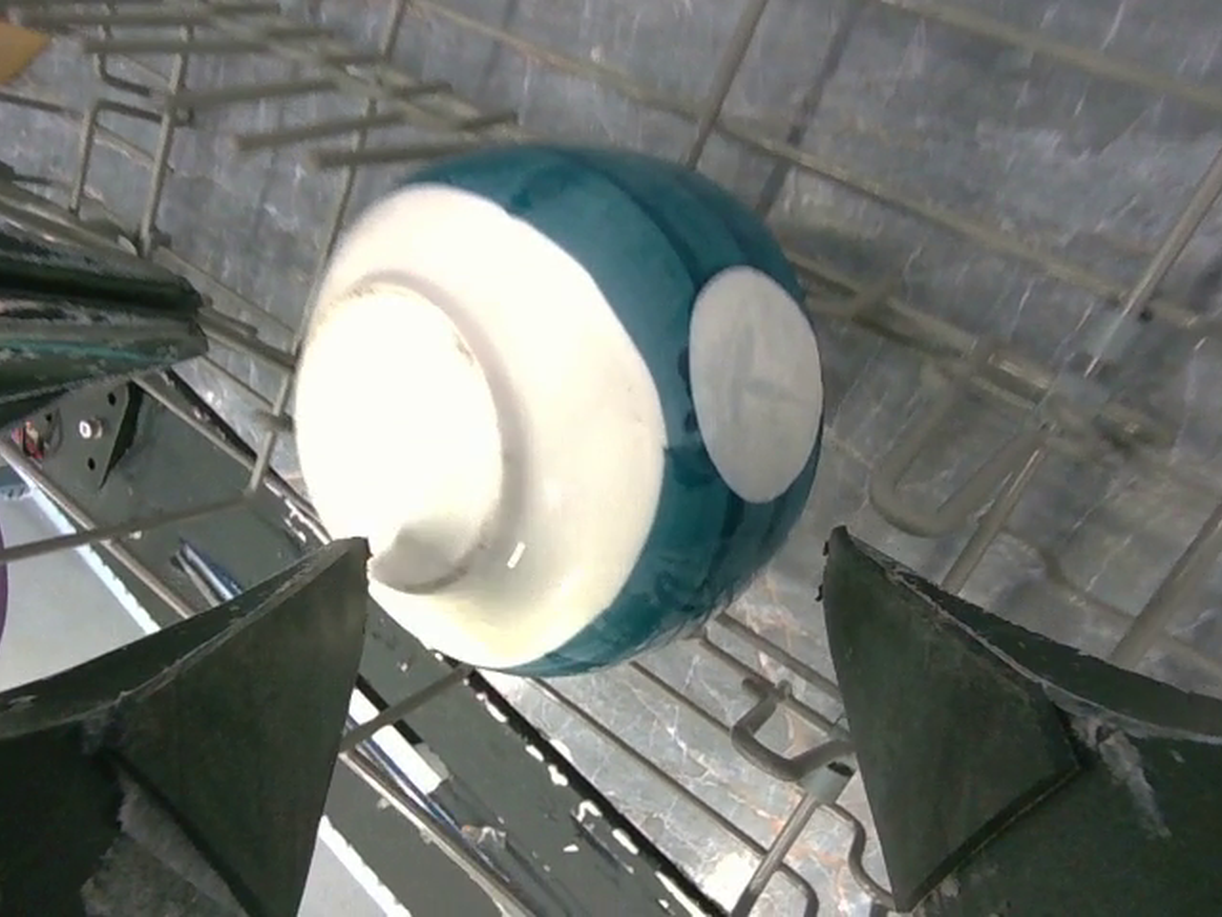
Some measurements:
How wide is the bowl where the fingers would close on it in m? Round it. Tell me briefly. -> The bowl measures 0.10m across.
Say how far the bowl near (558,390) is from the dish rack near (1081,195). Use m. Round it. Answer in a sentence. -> The distance separating the bowl near (558,390) and the dish rack near (1081,195) is roughly 0.16m.
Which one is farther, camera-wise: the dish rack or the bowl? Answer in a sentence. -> Ranking the dish rack and the bowl by depth, the farther comes out as the dish rack.
